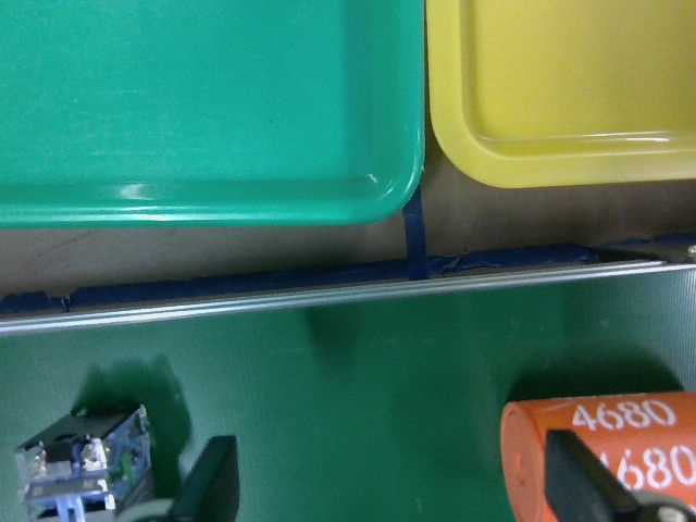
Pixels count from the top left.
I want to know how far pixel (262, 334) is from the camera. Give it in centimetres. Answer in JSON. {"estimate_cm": 19.2}
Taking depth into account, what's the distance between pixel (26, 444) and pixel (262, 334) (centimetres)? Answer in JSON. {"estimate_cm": 8.8}
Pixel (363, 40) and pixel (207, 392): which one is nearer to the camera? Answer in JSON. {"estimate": "pixel (207, 392)"}
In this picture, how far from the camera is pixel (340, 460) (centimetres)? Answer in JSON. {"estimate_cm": 20.0}
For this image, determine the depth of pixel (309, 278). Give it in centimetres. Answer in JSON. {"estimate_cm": 25.7}
